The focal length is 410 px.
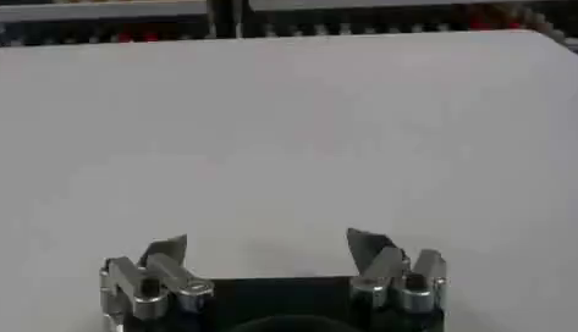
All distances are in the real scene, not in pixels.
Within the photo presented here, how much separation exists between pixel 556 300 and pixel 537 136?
188 millimetres

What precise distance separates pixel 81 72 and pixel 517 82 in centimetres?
52.6

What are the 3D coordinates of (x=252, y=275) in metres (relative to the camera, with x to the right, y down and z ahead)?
(-0.024, 0.068, 0.253)

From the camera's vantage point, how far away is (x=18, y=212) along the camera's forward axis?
295 millimetres

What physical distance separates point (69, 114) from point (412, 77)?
386 millimetres

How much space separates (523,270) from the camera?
0.26 metres

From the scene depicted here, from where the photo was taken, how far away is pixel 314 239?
0.910ft

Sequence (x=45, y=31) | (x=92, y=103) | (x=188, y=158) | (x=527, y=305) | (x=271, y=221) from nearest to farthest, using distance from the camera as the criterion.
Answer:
1. (x=527, y=305)
2. (x=271, y=221)
3. (x=188, y=158)
4. (x=92, y=103)
5. (x=45, y=31)

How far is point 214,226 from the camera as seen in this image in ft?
0.94

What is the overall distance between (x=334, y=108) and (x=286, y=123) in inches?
2.33

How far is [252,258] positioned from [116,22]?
1.15 meters

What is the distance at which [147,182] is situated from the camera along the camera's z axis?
1.065 ft

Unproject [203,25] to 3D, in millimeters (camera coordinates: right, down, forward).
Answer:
(-272, -445, 1252)

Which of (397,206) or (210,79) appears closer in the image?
(397,206)

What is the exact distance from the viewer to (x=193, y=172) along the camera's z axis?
13.21 inches

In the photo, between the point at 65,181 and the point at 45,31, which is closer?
the point at 65,181

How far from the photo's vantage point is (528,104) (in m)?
0.43

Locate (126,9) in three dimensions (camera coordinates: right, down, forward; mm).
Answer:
(-422, -406, 1008)

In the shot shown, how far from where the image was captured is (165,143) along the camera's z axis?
0.37 m

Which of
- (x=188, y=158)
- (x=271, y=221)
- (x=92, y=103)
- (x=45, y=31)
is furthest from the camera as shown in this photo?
(x=45, y=31)

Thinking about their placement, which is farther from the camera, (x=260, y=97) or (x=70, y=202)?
(x=260, y=97)

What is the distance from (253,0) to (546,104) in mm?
750

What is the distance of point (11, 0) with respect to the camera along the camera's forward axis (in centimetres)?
100.4
